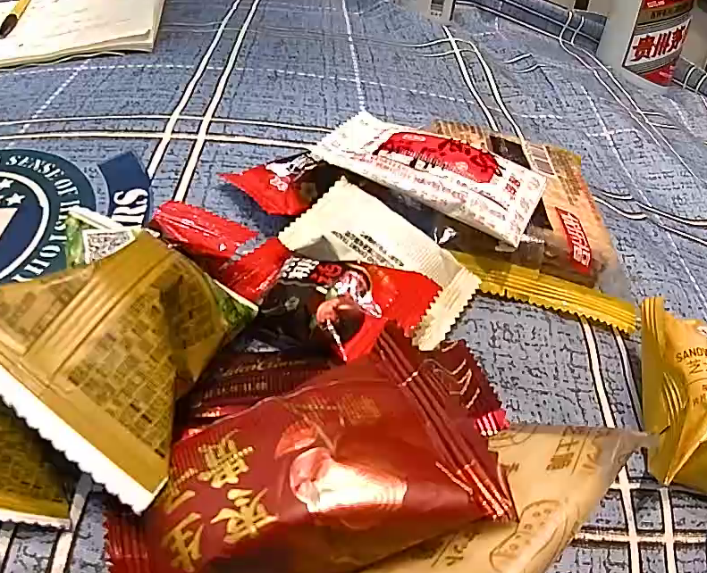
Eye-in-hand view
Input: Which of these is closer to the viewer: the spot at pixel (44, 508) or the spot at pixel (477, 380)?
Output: the spot at pixel (44, 508)
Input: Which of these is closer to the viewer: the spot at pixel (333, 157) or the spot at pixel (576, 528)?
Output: the spot at pixel (576, 528)
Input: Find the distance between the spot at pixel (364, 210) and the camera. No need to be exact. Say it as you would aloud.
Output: seventeen centimetres
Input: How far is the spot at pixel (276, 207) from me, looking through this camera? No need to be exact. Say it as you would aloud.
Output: seventeen centimetres
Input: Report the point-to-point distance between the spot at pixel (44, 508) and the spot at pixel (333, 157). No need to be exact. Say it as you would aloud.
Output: thirteen centimetres
